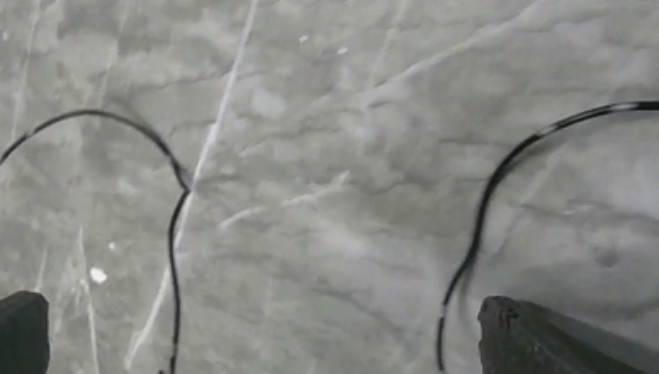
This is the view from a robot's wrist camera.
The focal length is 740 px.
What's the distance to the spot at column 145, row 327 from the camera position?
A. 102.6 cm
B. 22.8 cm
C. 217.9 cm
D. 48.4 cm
B. 22.8 cm
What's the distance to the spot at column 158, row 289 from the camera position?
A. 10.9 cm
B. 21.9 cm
B. 21.9 cm
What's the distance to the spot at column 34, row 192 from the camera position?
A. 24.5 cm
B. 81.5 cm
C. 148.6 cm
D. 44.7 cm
A. 24.5 cm
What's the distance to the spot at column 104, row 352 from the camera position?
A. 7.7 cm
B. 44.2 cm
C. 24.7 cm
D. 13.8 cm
C. 24.7 cm
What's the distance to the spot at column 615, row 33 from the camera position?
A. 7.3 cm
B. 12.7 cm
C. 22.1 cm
B. 12.7 cm
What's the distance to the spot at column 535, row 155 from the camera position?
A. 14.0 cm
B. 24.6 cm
A. 14.0 cm
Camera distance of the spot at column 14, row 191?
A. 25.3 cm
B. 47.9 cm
A. 25.3 cm
